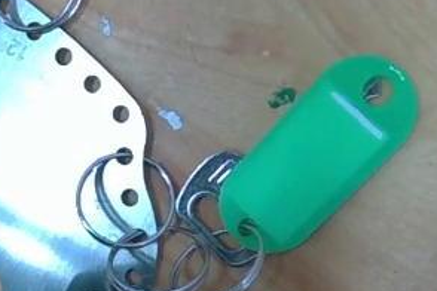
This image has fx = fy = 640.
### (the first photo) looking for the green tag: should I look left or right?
right

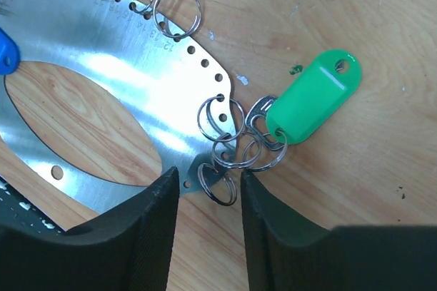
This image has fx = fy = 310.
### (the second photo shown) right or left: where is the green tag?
right

